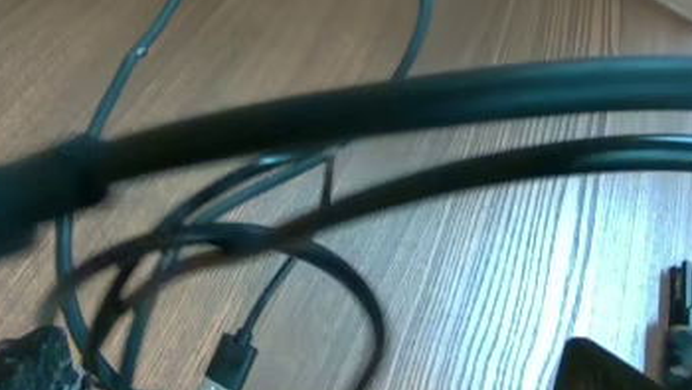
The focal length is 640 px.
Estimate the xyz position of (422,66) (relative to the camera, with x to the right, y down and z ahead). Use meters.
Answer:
(0.074, -0.127, 0.624)

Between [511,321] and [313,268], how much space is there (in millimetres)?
169

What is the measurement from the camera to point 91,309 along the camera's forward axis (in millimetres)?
422

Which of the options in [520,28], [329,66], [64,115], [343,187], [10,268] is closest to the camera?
[10,268]

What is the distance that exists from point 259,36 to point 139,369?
30.4cm

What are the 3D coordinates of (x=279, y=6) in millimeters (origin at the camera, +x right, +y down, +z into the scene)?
(-63, -179, 597)

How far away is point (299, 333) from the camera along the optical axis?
1.526 ft

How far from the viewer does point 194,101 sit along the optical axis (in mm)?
519

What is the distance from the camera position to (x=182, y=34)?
21.44 inches

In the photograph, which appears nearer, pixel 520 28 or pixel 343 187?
pixel 343 187

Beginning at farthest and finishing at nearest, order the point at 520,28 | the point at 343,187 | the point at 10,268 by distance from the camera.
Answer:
1. the point at 520,28
2. the point at 343,187
3. the point at 10,268

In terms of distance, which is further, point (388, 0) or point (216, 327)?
point (388, 0)

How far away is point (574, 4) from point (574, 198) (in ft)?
0.902

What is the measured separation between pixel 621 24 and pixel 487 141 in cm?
30.0

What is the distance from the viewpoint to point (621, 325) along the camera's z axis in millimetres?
568

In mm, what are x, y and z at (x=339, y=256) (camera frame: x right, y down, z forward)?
(-6, 46, 503)

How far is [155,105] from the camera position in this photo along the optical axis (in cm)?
50.5

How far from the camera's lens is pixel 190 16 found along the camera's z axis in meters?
0.557

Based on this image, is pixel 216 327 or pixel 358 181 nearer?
pixel 216 327

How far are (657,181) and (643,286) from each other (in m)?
0.128

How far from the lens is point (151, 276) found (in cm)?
44.6

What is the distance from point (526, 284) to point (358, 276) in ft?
0.499

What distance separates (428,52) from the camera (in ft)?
2.086
